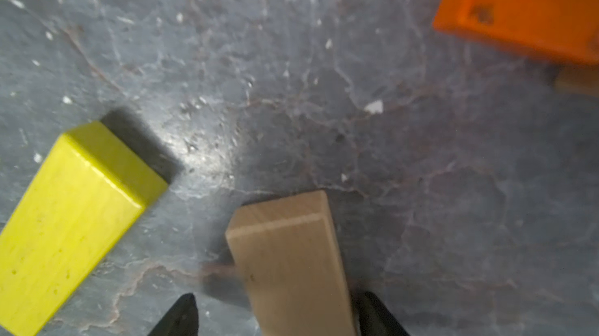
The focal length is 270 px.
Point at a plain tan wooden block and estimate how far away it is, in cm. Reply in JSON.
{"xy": [282, 240], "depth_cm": 7.4}
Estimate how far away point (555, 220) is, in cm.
8.2
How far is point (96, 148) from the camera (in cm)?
7.8
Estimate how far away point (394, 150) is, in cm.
8.1
